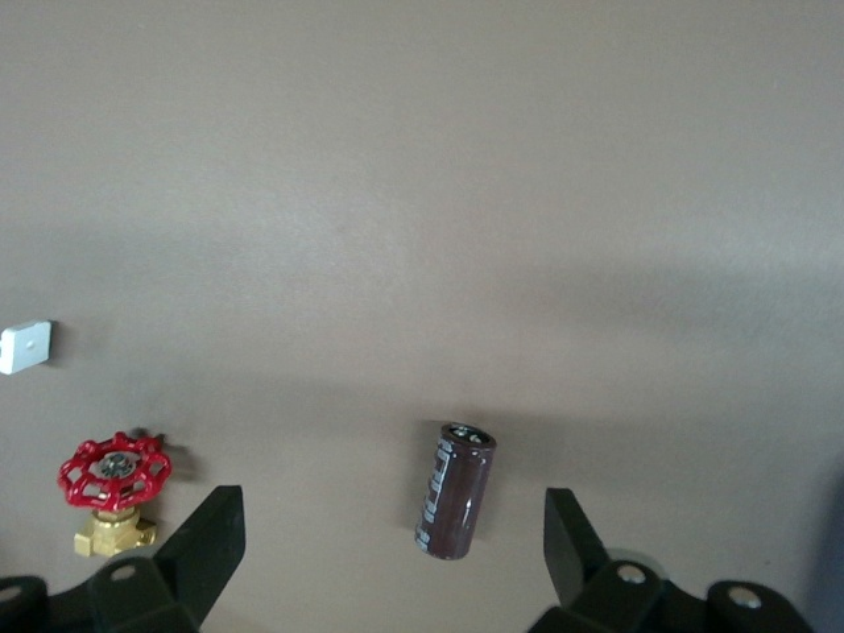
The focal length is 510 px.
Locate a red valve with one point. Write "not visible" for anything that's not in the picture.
(114, 476)
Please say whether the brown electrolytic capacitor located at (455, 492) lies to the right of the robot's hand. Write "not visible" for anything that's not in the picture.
Yep
